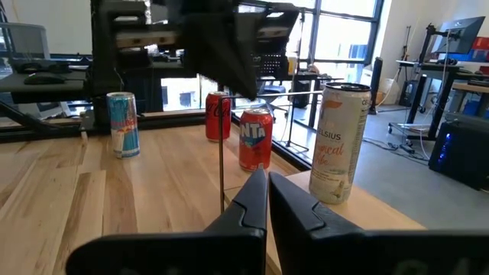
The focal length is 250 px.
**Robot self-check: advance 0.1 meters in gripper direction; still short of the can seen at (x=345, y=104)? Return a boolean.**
true

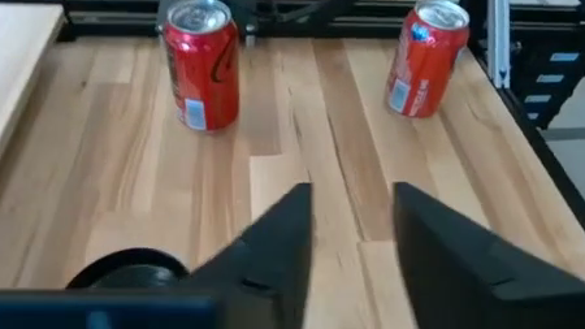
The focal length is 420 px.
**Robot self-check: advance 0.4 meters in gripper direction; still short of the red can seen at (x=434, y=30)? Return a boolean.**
false

